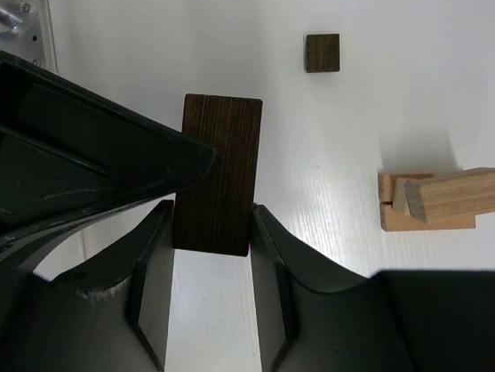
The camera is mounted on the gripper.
(1) Tell me if the dark cube is wider than 6 centimetres.
Solution: No.
(2) How far does the dark cube at (323, 52) sit from the flat dark brown bar at (219, 172)? Use centimetres. Write numbers in words.
Solution: Twenty-four centimetres.
(3) What's the depth of the dark cube in this frame? Use centimetres. Write numbers in words.
Solution: Thirty-two centimetres.
